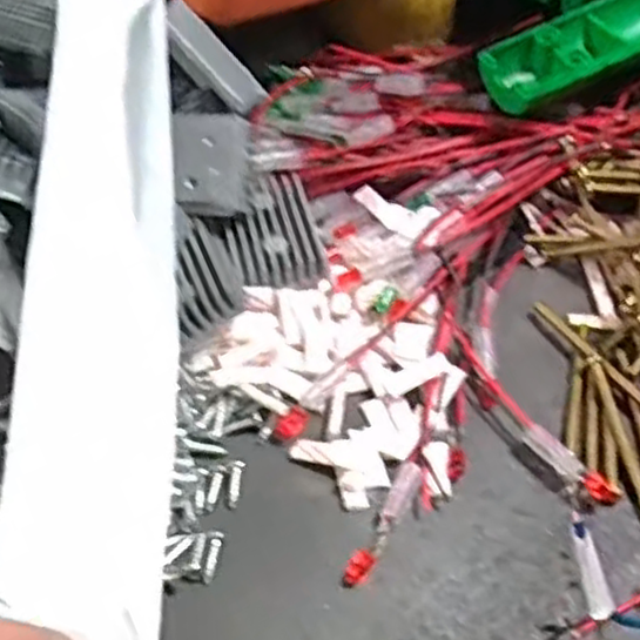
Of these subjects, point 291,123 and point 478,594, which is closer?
point 478,594

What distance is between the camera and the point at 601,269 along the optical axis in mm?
313

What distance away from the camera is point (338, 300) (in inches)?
11.28

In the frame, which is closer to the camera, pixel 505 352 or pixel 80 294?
pixel 80 294

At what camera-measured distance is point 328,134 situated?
0.325 metres

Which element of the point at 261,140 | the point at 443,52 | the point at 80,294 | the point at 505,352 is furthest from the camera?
the point at 443,52

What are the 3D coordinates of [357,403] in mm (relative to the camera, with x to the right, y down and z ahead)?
(12, 26, 272)

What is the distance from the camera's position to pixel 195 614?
0.743ft

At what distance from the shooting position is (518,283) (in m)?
0.313

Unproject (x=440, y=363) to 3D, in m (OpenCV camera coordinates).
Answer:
(0.038, 0.014, 0.273)

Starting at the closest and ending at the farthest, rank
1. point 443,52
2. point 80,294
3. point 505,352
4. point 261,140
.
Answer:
point 80,294 < point 505,352 < point 261,140 < point 443,52

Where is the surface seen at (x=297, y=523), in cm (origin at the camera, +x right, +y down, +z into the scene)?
(-0.7, 5.8, 24.6)

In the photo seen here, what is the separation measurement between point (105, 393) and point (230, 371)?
5.1cm

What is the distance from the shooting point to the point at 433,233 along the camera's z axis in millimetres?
301

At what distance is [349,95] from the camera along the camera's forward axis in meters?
0.339

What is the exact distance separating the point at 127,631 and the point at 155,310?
83 mm

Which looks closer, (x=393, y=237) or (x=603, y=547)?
(x=603, y=547)

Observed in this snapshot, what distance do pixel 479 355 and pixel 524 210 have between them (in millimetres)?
73

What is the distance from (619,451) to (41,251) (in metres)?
0.182

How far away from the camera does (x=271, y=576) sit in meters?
0.236

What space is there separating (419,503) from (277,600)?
0.050 m

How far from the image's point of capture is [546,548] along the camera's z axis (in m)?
0.248

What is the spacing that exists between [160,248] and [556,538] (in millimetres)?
142
